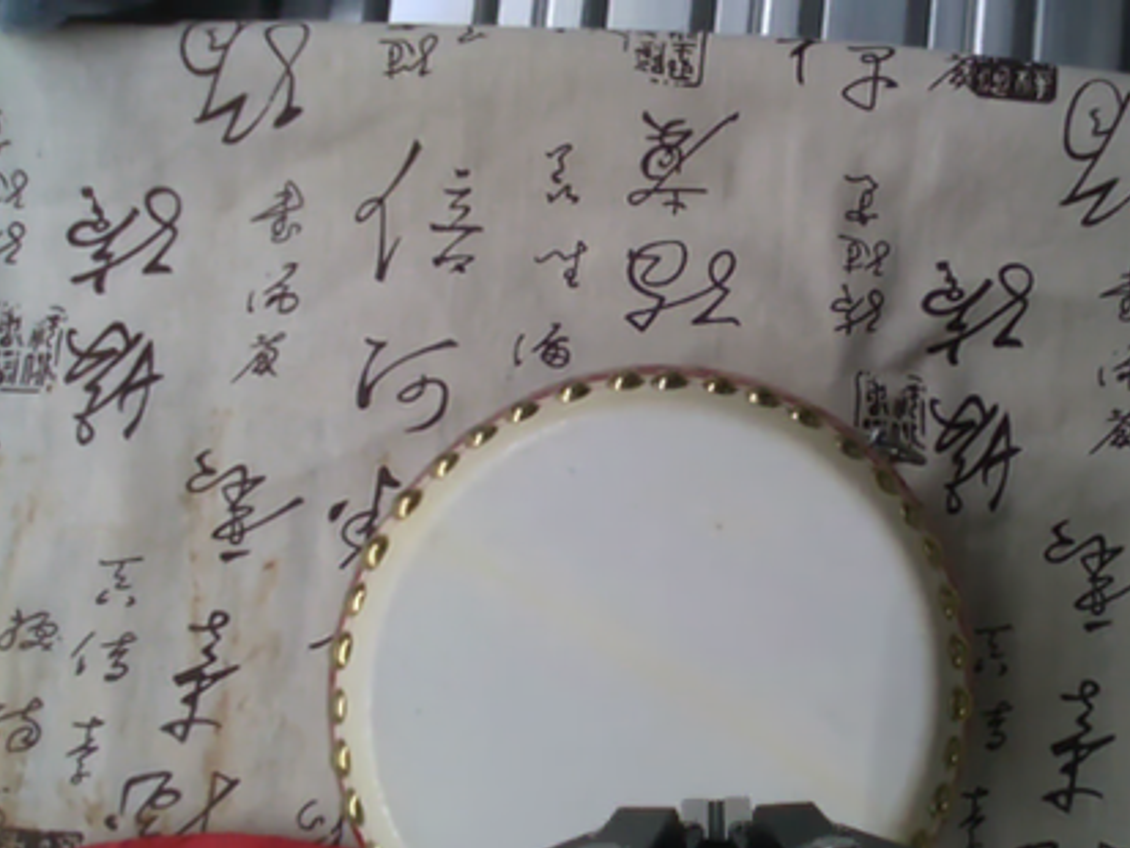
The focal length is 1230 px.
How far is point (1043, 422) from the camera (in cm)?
42.1
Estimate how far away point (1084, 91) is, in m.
0.42
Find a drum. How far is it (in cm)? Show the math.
Location: (649, 630)
Edge pixels: (332, 653), (952, 588)
Apparent size = sqrt((952 - 332)^2 + (653 - 588)^2) = 623 px
Real size: about 15.5 cm
Depth = focal length * real size / apparent size = 1230 * 15.5 / 623 = 30.6 cm
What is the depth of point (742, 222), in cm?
42.2
